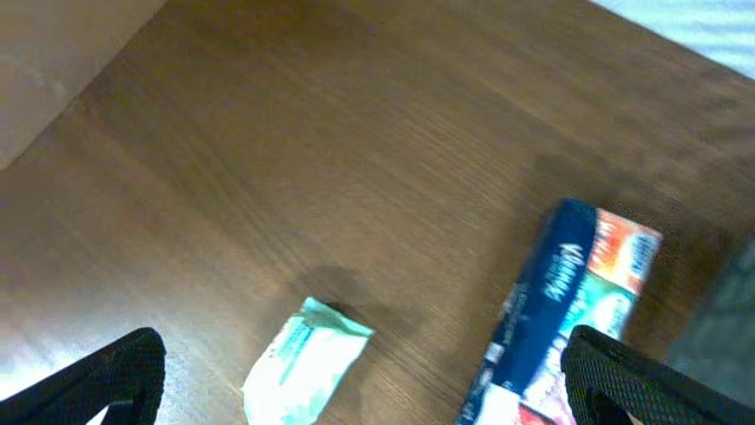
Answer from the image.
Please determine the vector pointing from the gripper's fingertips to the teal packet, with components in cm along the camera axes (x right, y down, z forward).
(-6.2, 9.0, 20.2)
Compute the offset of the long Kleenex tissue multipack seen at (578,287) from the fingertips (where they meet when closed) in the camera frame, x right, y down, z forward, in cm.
(14.6, 2.0, 18.0)
